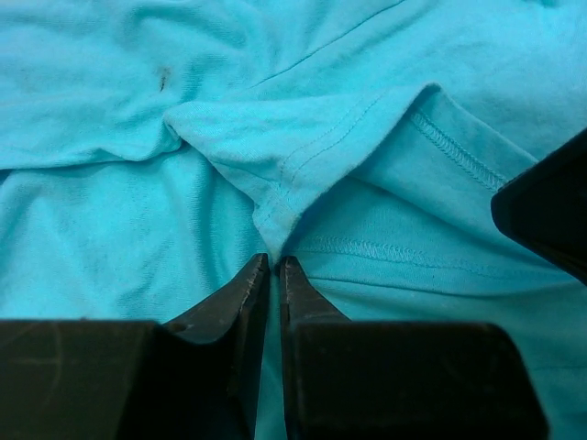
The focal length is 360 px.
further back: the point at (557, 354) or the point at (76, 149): The point at (76, 149)
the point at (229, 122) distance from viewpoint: 147 mm
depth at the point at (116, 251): 157 mm
